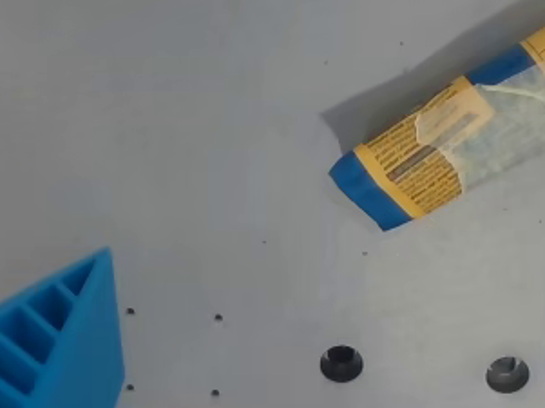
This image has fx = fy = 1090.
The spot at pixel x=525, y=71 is 26 millimetres above the table.
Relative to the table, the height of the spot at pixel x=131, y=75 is 0 millimetres.
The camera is 400 millimetres above the table.
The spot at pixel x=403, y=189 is 29 millimetres above the table.
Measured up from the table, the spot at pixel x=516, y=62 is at 21 millimetres.
